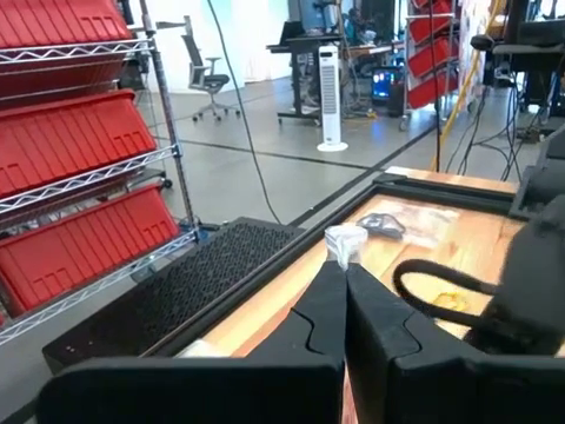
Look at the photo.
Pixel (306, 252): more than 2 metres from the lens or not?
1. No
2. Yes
1. No
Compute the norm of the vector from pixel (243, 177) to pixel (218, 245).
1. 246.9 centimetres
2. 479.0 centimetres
1. 246.9 centimetres
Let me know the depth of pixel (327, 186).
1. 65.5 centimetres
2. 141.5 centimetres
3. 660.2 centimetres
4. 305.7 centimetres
4. 305.7 centimetres
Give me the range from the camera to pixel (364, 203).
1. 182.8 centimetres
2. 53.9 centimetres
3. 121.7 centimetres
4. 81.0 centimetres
4. 81.0 centimetres
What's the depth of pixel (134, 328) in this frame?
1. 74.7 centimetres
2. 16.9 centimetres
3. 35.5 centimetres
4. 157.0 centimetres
1. 74.7 centimetres
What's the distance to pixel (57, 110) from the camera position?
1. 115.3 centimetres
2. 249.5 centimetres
1. 115.3 centimetres
